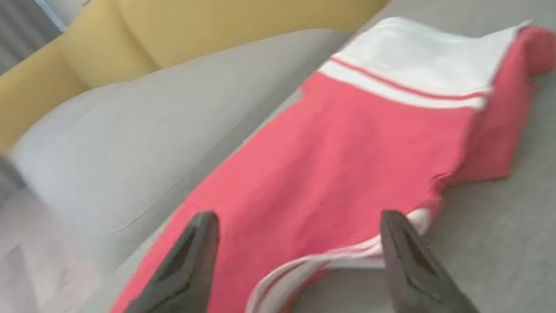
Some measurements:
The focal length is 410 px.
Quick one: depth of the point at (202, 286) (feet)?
0.3
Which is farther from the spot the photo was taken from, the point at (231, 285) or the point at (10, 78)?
point at (10, 78)
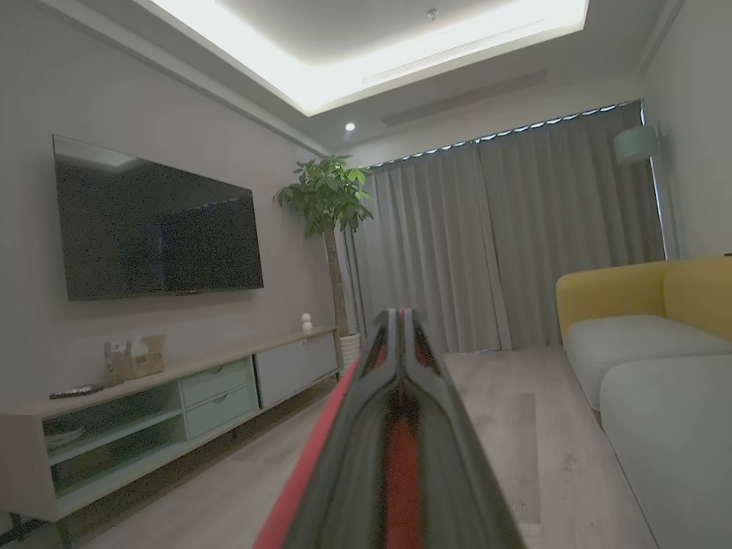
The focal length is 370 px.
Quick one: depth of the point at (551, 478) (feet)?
4.1
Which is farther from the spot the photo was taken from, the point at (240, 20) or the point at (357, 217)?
point at (357, 217)
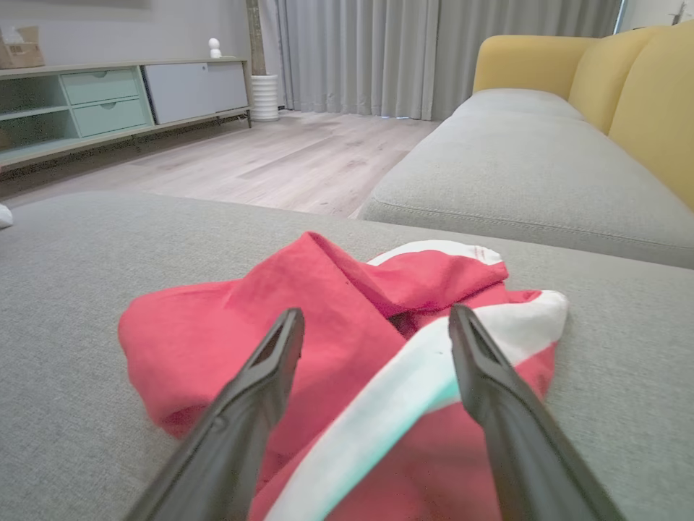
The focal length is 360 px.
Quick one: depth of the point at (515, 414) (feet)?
0.2
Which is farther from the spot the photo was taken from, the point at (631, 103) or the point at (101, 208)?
point at (631, 103)
